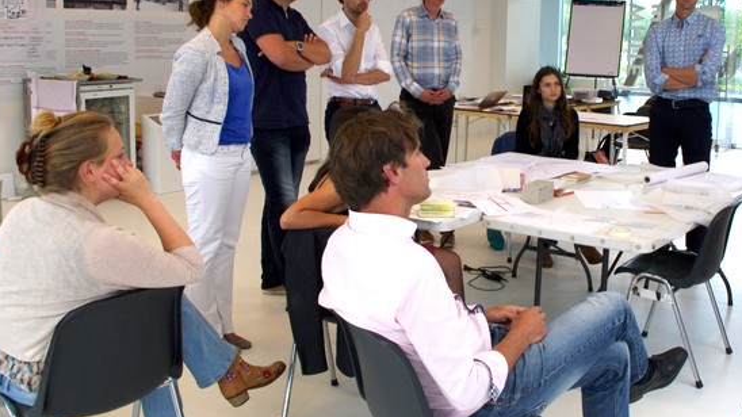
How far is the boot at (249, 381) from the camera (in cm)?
277.0
